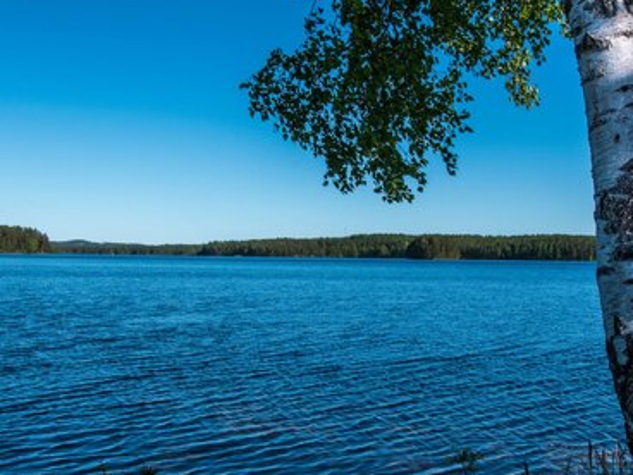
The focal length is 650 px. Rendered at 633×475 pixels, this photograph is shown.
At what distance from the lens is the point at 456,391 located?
2213 cm

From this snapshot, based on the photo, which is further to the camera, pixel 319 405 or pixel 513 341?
pixel 513 341

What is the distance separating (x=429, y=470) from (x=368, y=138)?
785 centimetres

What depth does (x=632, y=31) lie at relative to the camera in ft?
16.3

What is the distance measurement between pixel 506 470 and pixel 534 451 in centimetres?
187

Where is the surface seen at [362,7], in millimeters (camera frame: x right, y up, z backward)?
(549, 2804, -8103)

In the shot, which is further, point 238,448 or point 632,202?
point 238,448

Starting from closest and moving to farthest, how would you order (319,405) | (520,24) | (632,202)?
(632,202)
(520,24)
(319,405)

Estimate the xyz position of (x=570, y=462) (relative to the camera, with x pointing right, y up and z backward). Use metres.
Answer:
(5.22, -4.64, -13.60)

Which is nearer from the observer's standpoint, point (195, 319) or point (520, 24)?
point (520, 24)

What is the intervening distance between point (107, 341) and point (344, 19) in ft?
92.7

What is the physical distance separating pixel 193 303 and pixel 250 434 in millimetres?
45169

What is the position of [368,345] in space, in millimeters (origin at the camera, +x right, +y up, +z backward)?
(2665, -5537, -33567)

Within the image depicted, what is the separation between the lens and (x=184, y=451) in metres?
14.4

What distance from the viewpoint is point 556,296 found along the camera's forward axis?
8058cm

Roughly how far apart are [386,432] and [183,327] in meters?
25.8

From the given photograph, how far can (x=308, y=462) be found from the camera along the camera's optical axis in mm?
13847

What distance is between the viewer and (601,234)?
4835 mm

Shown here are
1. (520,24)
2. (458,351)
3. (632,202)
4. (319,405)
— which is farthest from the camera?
(458,351)

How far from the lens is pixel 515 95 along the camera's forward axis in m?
11.2

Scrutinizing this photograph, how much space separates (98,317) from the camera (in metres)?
45.8

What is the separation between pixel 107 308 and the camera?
174 feet

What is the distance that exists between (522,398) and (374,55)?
632 inches
